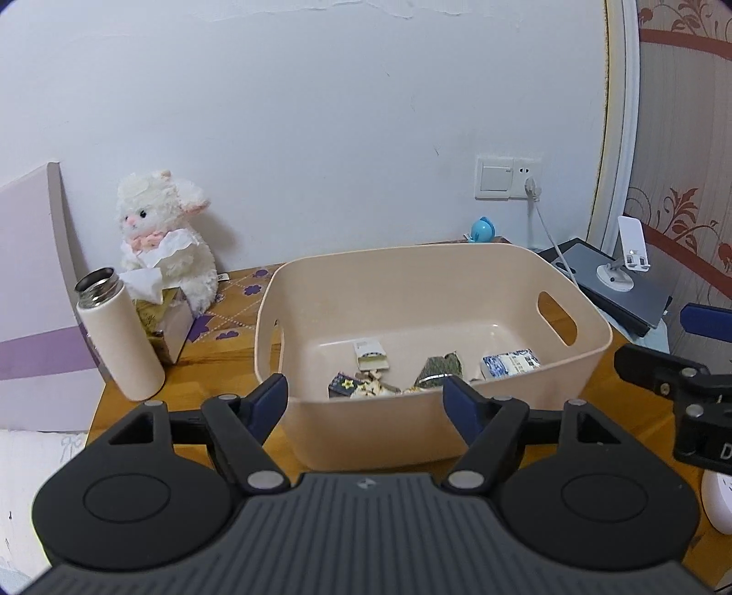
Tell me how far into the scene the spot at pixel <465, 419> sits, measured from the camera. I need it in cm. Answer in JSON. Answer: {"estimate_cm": 11.6}
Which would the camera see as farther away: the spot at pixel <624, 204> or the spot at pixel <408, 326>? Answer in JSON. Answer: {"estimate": "spot at pixel <624, 204>"}
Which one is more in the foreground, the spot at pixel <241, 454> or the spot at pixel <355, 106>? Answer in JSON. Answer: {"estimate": "spot at pixel <241, 454>"}
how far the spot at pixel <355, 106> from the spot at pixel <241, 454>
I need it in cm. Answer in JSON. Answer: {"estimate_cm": 55.0}
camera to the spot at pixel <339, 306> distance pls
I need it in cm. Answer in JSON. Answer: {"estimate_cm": 38.4}
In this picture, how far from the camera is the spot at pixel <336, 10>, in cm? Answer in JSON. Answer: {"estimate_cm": 39.4}
